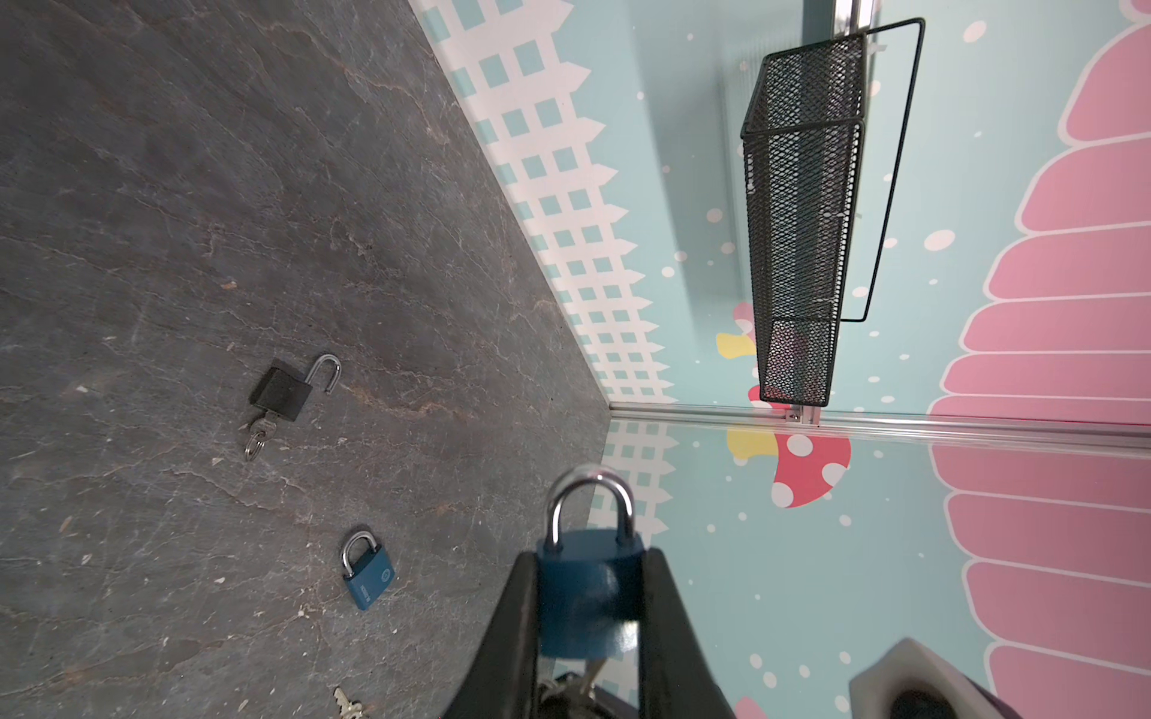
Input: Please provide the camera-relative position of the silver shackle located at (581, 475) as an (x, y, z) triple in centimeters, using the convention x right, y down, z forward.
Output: 0.0, 2.6, 8.9
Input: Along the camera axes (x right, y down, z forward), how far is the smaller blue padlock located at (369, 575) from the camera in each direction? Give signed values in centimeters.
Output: -19.2, 19.2, 36.1
